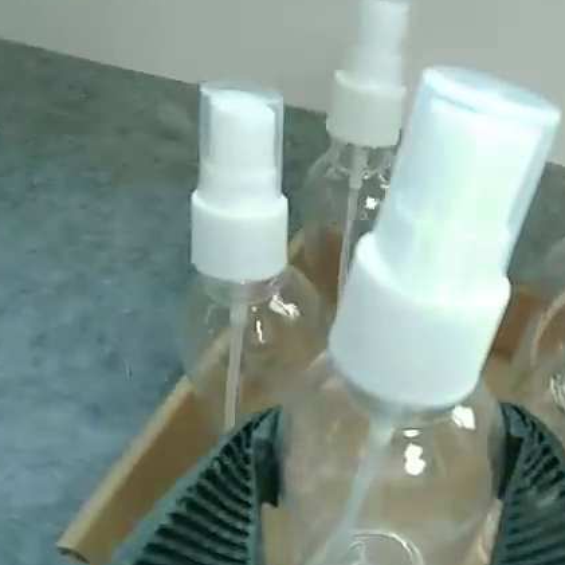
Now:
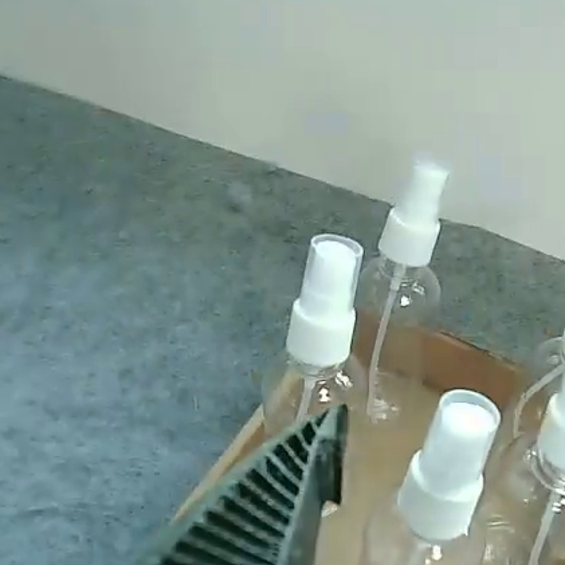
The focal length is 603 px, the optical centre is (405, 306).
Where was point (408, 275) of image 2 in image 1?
[371, 164]
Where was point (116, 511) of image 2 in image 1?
[23, 514]
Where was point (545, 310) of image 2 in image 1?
[555, 226]
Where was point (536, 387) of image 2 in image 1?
[559, 301]
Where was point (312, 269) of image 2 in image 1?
[210, 137]
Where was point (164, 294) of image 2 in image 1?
[87, 243]
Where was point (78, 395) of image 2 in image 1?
out of view
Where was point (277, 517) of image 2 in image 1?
on the gripper
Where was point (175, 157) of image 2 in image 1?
[100, 89]
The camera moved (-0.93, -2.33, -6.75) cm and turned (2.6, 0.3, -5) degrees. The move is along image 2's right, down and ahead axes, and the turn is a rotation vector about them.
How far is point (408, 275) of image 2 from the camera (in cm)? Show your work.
Match in image 1: (371, 164)
Lens distortion: small
Without the rotation = (371, 164) rotated by (-2.6, -0.3, 5) degrees = (379, 190)
Shift in y = 190 − 275 = -85 px
Pixels from centre = 190 − 306 = -116 px
Depth = (focal length × move down − pixels from centre × move ahead) / shift = (603 × (-2.33) − (-116) × (-6.75)) / (-85) = (-1404.99 − 783) / (-85) = -2187.99 / (-85) = 25.7 cm
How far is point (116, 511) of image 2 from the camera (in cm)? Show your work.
Match in image 1: (23, 514)
Lens distortion: small
Without the rotation = (23, 514) rotated by (-2.6, -0.3, 5) degrees = (-6, 511)
Shift in x = -6 − 116 = -122 px
Pixels from centre = -6 − 405 = -411 px
Depth = (focal length × move right − pixels from centre × move ahead) / shift = (603 × (-0.93) − (-411) × (-6.75)) / (-122) = (-560.79 − 2774.25) / (-122) = -3335.04 / (-122) = 27.3 cm
